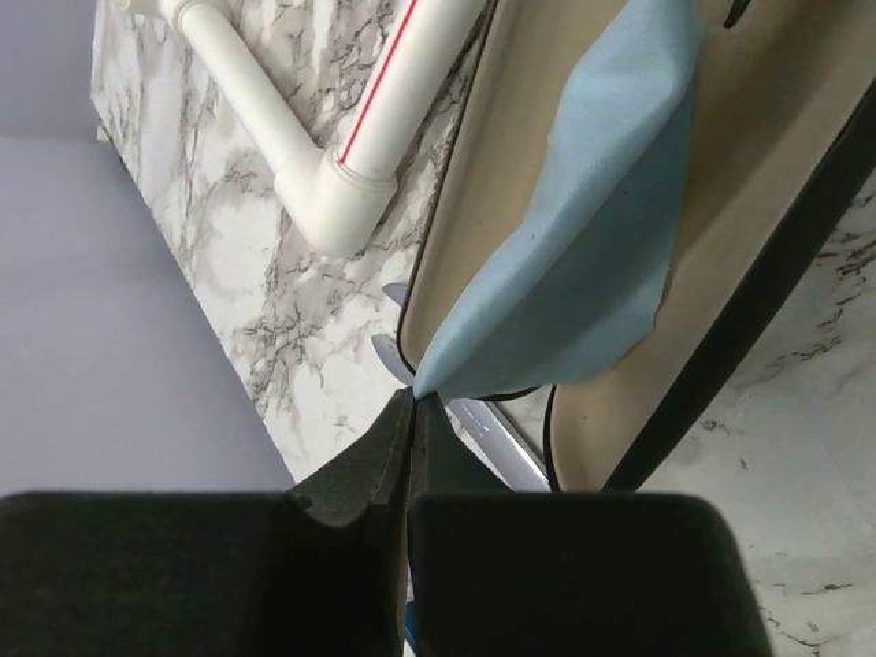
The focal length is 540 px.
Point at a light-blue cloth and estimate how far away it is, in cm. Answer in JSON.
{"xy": [564, 300], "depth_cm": 14.4}
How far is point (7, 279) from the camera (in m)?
0.417
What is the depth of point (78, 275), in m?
0.448
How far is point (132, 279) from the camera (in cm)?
47.0
